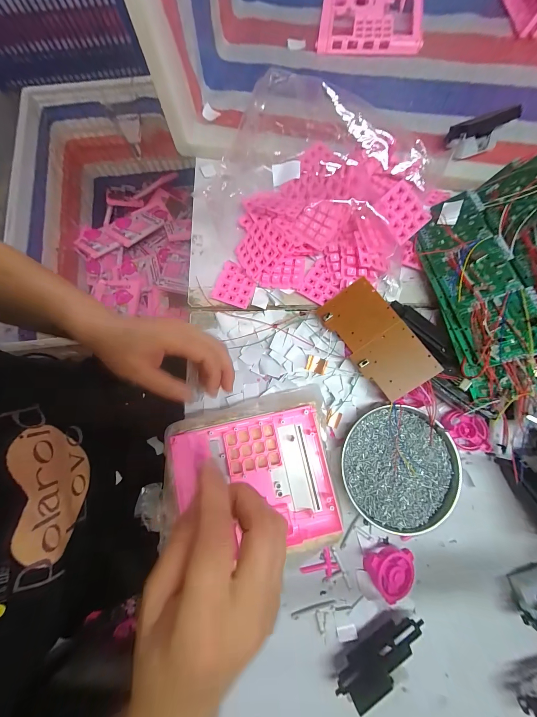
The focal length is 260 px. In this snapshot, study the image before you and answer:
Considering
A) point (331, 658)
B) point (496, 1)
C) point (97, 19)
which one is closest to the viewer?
point (331, 658)

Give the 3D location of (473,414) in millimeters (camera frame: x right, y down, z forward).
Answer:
(246, 67, 315)

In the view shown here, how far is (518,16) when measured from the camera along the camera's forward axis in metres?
0.425

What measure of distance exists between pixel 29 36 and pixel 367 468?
218.6 centimetres

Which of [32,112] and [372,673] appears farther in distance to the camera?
[32,112]

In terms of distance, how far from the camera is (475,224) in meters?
0.327

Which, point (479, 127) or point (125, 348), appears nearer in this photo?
point (125, 348)

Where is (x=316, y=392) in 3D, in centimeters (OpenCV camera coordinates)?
(5.8, 4.2, 32.0)

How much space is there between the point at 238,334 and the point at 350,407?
0.572ft

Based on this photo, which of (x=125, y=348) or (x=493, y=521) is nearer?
(x=125, y=348)

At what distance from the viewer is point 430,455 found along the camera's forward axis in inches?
12.42

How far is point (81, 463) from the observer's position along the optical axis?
10.01 inches

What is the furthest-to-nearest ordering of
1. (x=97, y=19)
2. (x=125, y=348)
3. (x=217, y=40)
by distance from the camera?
(x=97, y=19) → (x=217, y=40) → (x=125, y=348)

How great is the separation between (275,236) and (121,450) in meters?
0.373

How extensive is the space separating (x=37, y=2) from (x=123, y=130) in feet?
2.818

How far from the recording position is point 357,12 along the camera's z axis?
0.441m

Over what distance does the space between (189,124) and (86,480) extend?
1.584 ft

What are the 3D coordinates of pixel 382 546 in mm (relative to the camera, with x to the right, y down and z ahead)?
(133, 219, 306)

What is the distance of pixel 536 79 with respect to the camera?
15.92 inches

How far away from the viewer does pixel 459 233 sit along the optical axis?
1.085 ft

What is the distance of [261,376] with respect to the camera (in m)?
0.348

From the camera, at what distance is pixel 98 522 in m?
0.331

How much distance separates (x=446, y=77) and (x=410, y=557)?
68.6cm
